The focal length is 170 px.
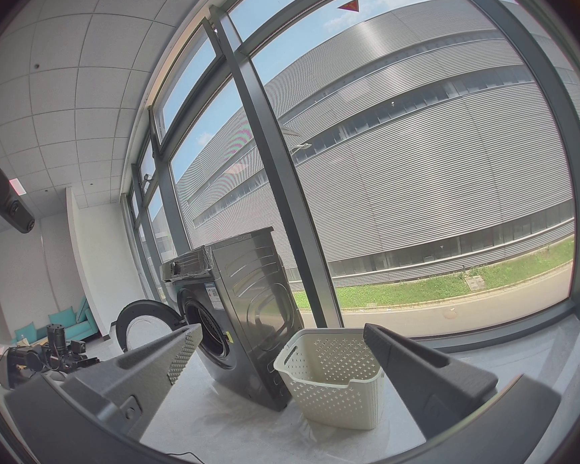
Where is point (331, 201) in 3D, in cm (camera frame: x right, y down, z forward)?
(20.4, -15.0, 83.7)

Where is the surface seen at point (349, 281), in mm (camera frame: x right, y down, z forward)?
(314, 256, 867)

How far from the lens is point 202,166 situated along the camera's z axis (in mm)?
1381

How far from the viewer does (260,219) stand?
3.574ft

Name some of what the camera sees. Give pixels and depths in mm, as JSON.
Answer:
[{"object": "basket", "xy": [334, 378], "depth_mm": 674}]

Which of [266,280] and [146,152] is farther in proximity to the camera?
[146,152]

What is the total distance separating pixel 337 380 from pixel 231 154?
4.953 ft

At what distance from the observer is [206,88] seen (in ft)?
3.536

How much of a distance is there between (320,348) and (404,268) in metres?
0.526

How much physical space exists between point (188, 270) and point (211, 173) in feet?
3.204

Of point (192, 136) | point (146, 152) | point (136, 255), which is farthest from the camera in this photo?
point (136, 255)

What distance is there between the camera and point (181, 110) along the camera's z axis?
1232 mm

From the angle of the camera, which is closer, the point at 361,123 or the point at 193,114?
the point at 361,123

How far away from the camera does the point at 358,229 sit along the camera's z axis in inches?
31.09

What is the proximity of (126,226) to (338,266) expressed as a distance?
4759 mm

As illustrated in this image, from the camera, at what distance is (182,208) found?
5.668ft

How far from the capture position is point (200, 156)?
1.377 meters

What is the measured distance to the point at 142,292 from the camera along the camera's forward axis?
3299 millimetres
